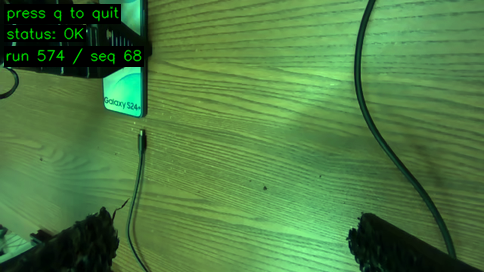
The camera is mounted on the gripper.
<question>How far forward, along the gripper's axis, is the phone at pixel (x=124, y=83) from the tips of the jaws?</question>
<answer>About 238 mm</answer>
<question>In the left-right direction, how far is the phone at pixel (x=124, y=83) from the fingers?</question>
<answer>Left: 149 mm</answer>
